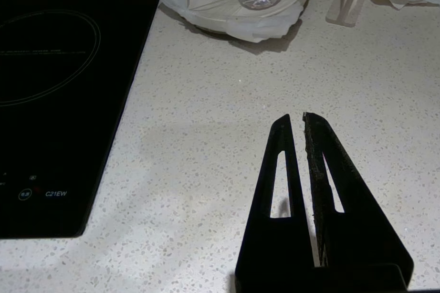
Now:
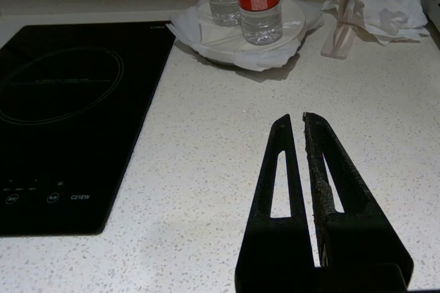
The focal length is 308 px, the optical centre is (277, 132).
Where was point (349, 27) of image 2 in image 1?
out of view
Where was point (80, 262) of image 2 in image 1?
[59, 269]
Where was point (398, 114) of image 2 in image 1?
[413, 94]
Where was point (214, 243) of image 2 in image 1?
[207, 247]
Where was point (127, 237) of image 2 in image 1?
[110, 240]
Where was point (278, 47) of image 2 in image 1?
[278, 12]
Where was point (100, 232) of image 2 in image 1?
[80, 234]
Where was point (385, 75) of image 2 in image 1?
[399, 46]
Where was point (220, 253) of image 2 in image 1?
[213, 258]
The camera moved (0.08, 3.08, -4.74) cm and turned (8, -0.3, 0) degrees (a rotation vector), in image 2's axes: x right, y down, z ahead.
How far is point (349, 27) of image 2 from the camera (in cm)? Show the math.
Same point in image 1: out of view, so can't triangulate
Depth by eye ≈ 55.5 cm
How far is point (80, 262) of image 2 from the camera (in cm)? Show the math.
Same point in image 1: (59, 269)
Lens distortion: small
With the camera's turn undone = (59, 269) rotated by (-8, 0.3, 0) degrees = (45, 324)
Shift in y = 324 - 262 = 62 px
Pixels from centre = 324 - 132 = 192 px
Depth = (focal length * move down - pixels from centre * move ahead) / shift = (308 * 3.08 - 192 * (-4.74)) / 62 = (948.64 - (-910.08)) / 62 = 1858.72 / 62 = 30.0 cm
